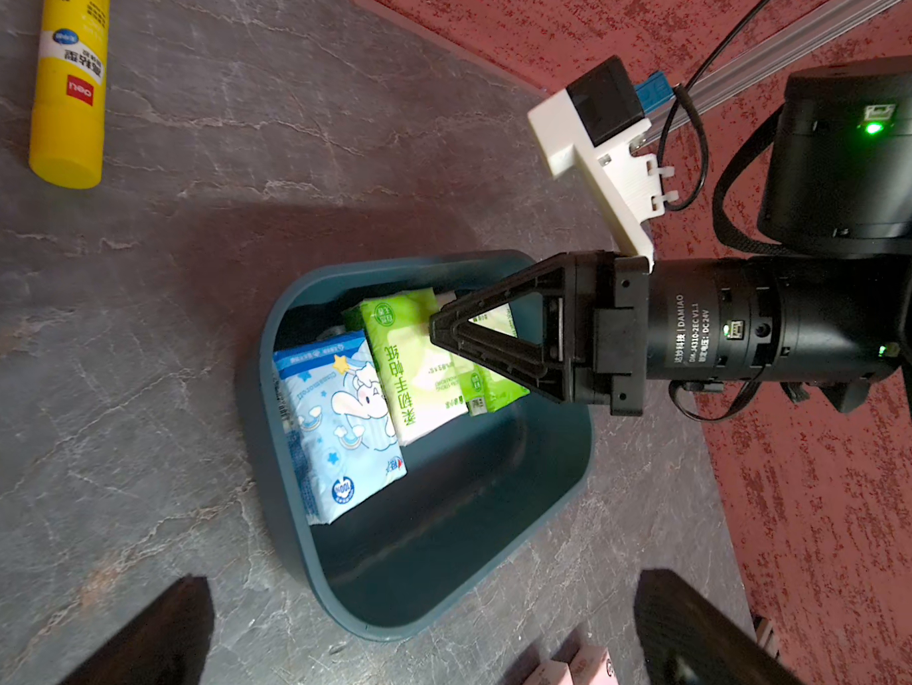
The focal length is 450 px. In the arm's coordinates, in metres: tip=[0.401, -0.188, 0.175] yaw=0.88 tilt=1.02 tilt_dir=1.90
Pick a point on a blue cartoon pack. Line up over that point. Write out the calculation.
Blue cartoon pack: at (339, 428)
Spot straight below the gripper: (202, 548)
Error right in the image ≈ 0.033 m
Error up in the image ≈ 0.048 m
Image right, in the arm's axes = (cos(yaw), sin(yaw)) = (cos(0.88), sin(0.88)) = (0.637, 0.771)
Image up, in the arm's axes = (-sin(yaw), cos(yaw)) = (-0.771, 0.637)
Move = error right × image right + error up × image up = 0.033 × (0.637, 0.771) + 0.048 × (-0.771, 0.637) = (-0.016, 0.056) m
New position = tip + move = (0.401, -0.188) + (-0.016, 0.056) = (0.385, -0.132) m
Length of the move = √((-0.016)² + 0.056²) = 0.058 m
Lined up already (within 0.02 m)? 0.058 ≥ 0.02, so no
